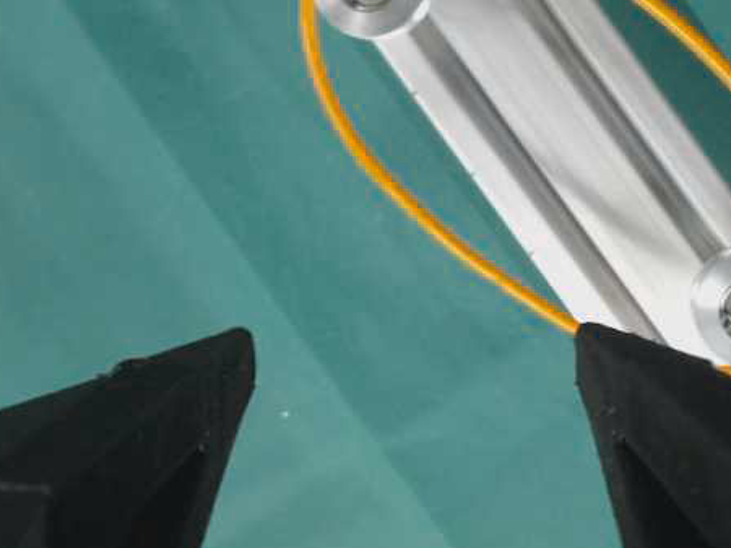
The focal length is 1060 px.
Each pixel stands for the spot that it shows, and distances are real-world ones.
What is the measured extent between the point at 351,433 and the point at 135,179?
0.374 feet

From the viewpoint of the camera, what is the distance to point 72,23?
1.170ft

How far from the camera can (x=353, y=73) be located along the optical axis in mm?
344

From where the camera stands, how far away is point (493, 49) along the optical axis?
307 mm

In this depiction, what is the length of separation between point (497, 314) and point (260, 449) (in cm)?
9.8

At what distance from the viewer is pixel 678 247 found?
0.305m

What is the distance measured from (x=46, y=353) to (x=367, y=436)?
4.72 inches

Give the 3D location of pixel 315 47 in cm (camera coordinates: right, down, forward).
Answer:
(-1.3, -6.2, 29.1)

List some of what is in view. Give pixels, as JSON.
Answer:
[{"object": "band", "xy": [661, 15]}]

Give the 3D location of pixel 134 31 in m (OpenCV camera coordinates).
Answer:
(-0.076, -0.080, 0.353)

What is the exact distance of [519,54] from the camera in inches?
12.04

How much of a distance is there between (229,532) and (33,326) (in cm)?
10.2

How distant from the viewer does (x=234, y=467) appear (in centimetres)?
37.8

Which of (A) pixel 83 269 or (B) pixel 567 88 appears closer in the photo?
(B) pixel 567 88

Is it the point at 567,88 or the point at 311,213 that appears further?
the point at 311,213

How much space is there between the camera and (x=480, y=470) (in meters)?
0.359

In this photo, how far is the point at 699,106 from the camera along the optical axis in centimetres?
32.2
